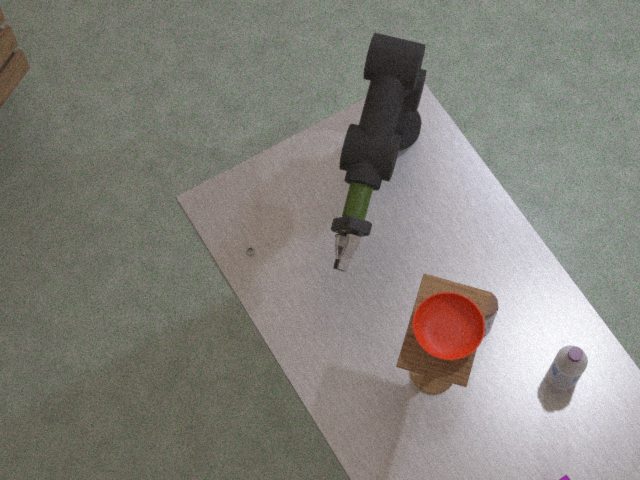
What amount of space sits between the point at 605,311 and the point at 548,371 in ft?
2.80

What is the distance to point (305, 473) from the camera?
3157 millimetres

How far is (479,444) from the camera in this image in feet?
8.21

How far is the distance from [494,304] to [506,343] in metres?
0.14

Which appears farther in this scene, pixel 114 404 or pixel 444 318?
pixel 114 404

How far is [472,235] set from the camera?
2.71 m

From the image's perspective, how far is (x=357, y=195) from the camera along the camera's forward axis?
239.2 centimetres

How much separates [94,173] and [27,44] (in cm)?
52.3

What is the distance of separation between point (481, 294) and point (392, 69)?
485 millimetres

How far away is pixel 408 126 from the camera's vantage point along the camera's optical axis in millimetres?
2777

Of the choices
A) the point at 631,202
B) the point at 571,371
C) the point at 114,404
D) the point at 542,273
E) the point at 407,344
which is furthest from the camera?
the point at 631,202

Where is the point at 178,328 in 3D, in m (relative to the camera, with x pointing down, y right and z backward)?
(0.250, -0.399, -3.330)

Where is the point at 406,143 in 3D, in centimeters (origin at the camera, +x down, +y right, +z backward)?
(-22.6, 20.3, -277.2)

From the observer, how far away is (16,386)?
10.695 feet

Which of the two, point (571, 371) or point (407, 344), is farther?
point (571, 371)

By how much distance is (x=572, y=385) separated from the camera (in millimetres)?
2532

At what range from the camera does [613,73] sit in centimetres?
367.9
